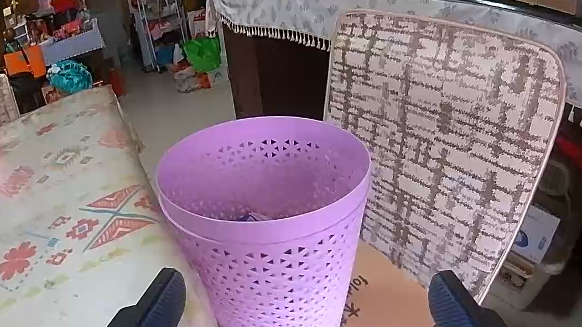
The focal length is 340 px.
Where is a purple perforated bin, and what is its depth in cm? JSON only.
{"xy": [277, 277], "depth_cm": 27.0}
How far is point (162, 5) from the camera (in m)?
3.45
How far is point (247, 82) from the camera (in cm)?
169.1
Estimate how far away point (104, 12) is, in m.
3.88
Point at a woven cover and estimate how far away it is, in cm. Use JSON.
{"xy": [455, 110], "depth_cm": 43.6}
